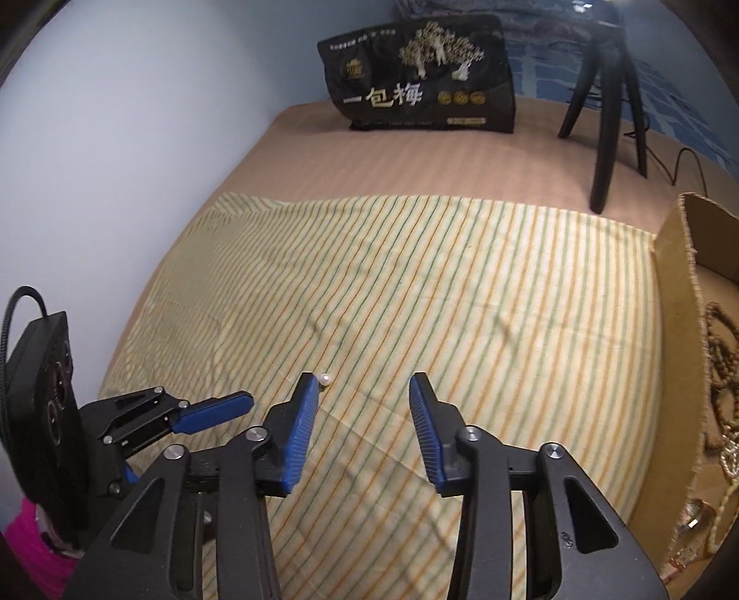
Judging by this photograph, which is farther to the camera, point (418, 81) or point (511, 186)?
point (418, 81)

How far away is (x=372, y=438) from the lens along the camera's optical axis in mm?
158

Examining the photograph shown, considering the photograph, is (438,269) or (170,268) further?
(170,268)

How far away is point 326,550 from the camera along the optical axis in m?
0.129

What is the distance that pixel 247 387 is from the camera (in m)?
0.206

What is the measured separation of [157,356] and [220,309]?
0.116 metres

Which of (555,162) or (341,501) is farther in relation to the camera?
(555,162)

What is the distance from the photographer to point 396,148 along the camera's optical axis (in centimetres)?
29.7

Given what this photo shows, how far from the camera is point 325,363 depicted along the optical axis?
0.194 metres

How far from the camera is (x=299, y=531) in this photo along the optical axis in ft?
0.461

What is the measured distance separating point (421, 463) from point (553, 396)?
0.085 meters

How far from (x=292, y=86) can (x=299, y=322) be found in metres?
0.557

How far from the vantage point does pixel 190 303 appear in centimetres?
28.5

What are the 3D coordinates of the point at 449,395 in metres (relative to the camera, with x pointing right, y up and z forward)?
(0.050, -0.051, 0.154)

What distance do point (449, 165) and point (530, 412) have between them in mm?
236

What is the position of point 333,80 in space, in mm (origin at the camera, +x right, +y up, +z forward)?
(-40, 300, 286)

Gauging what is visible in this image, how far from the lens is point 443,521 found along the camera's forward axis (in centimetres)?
11.9
